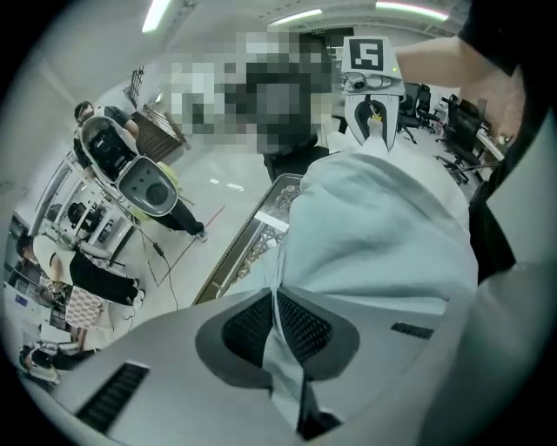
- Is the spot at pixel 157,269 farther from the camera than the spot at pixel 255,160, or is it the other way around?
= spot at pixel 255,160
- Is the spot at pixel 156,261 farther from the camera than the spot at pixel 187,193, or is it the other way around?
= spot at pixel 187,193
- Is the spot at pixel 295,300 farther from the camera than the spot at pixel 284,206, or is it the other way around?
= spot at pixel 284,206
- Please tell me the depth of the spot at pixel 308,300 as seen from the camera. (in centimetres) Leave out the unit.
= 8
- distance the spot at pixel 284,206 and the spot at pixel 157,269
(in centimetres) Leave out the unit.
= 180
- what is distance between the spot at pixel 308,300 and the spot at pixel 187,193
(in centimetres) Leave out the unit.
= 244
